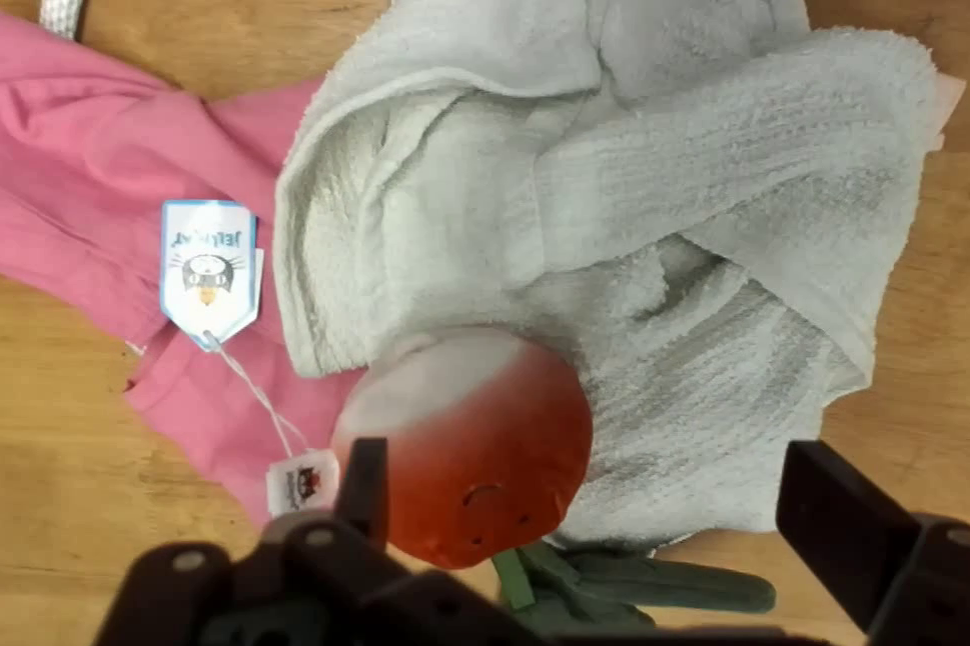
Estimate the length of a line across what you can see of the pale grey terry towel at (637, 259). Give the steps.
Actual size ≈ 20.8 cm
Edges: (285, 162), (875, 325)
Apparent size = sqrt((875 - 285)^2 + (325 - 162)^2) = 612 px
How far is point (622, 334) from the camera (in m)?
0.230
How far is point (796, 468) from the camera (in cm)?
15.2
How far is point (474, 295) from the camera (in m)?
0.248
